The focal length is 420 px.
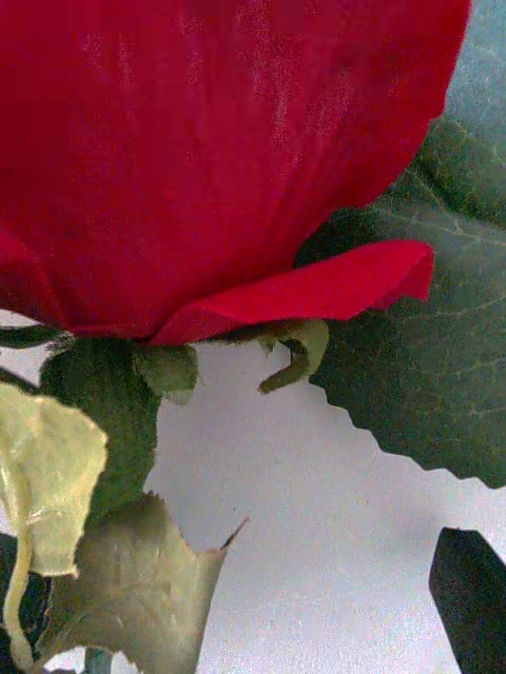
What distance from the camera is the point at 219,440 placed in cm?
10.2

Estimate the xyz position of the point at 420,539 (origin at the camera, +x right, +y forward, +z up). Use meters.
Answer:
(0.046, 0.111, -0.055)

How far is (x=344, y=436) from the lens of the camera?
105 millimetres

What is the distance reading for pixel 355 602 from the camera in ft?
0.366

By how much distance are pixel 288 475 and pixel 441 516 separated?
0.144 ft

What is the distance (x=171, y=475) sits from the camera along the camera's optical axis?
10.2cm

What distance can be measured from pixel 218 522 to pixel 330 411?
4.0 centimetres

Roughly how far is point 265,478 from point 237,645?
48 mm

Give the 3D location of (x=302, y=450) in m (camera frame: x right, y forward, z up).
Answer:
(0.013, 0.104, -0.029)

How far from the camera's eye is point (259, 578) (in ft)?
0.354

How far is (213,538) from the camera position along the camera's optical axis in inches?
4.14

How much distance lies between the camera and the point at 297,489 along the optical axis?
10.6cm

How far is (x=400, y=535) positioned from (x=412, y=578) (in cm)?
1.4

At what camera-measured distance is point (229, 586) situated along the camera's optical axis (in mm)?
108

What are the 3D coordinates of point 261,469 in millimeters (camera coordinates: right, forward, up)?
(3, 104, -33)

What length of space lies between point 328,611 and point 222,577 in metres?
0.031

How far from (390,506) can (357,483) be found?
0.037ft

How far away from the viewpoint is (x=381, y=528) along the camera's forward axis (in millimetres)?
109
